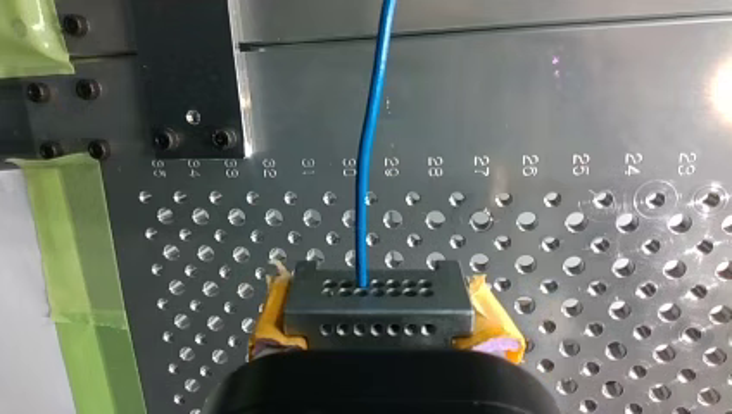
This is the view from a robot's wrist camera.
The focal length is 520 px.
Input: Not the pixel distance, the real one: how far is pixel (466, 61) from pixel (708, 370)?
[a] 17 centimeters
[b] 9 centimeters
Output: a
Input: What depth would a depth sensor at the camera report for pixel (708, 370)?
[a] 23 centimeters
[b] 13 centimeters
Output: a
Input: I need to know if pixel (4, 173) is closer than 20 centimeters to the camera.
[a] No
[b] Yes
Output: a
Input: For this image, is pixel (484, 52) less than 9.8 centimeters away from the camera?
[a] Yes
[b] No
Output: b
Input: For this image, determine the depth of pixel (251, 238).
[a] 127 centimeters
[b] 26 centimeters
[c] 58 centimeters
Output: b
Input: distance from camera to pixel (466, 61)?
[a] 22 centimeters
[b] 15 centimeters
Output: a
